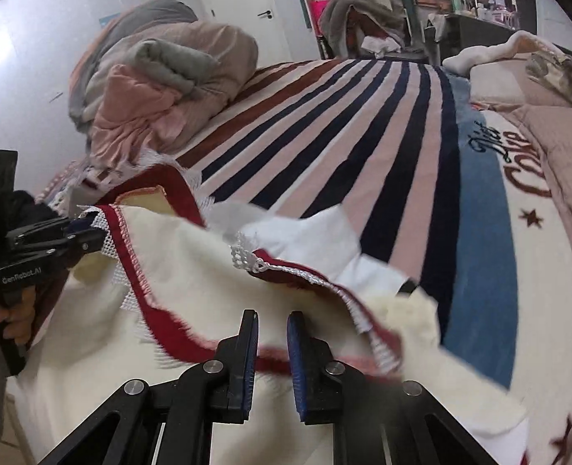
Could you estimate how far the point at x=140, y=61 is from the camera?

0.374 metres

The point at x=275, y=237 — depth?

0.221 metres

Please report the distance between the lens and the point at x=111, y=385.

0.150 metres

What's the z-distance of the point at x=352, y=277 from the camera?

0.184 metres

